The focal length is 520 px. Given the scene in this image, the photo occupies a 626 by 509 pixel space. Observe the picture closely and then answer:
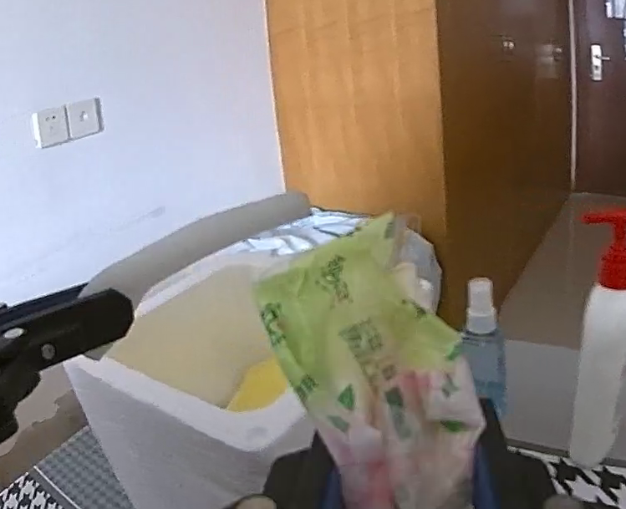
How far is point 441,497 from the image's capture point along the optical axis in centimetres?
9.2

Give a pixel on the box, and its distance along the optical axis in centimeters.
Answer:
[174,431], 23.0 centimeters

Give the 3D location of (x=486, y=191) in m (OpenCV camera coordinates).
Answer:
(0.615, -0.230, 1.756)

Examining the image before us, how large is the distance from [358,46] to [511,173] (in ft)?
3.10

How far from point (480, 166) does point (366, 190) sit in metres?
0.43

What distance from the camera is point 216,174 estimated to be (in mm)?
1525

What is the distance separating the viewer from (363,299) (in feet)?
0.38

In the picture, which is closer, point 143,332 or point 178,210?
point 143,332

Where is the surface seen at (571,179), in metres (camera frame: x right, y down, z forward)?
(1.877, -0.578, 3.402)

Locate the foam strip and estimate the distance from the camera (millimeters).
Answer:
(207, 235), 190 millimeters

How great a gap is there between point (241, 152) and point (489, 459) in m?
1.57

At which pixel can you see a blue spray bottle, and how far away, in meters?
(483,348), 0.390 meters

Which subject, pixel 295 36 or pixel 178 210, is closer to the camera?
pixel 178 210

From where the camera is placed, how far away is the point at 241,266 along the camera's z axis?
1.300 ft

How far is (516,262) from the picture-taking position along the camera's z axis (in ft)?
7.32

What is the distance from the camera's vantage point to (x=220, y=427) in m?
0.21

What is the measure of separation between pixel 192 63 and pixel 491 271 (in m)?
1.32

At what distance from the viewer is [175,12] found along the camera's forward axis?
4.248ft

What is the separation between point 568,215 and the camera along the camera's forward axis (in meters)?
3.07
